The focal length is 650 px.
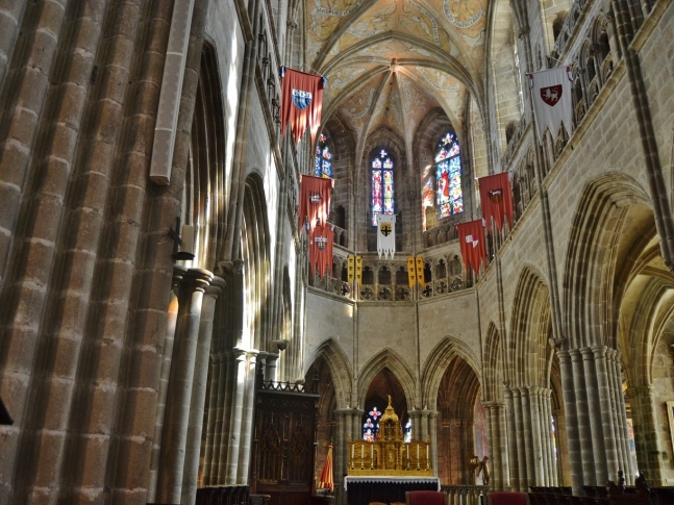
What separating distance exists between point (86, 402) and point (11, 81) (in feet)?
9.25

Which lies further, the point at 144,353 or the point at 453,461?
the point at 453,461

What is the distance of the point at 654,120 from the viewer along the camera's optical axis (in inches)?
435

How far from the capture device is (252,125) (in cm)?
1228

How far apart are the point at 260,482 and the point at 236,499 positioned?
101 inches

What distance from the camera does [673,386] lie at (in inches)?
841

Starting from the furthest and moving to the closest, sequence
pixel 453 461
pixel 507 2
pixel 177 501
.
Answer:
pixel 453 461 > pixel 507 2 > pixel 177 501

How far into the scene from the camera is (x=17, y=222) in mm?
5359

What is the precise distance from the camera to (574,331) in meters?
14.7

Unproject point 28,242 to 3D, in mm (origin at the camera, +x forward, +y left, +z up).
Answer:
(5323, 2537, 86)

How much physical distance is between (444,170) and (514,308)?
1009cm

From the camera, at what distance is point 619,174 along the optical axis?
12.3 metres

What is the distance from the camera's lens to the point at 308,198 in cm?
1915

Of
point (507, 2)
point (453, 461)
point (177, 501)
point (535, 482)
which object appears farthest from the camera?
point (453, 461)

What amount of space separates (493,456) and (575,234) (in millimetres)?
9920

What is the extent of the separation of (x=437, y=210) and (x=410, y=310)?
183 inches

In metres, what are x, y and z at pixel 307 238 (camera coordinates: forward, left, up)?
(24.29, 1.10, 0.51)

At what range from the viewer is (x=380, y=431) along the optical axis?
59.4 feet

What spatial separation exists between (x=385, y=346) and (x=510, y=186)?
864cm

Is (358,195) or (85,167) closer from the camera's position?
(85,167)

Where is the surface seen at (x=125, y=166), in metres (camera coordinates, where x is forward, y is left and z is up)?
(6.27, 2.05, 0.84)

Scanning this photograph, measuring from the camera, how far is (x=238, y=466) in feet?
40.4

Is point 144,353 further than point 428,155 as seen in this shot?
No
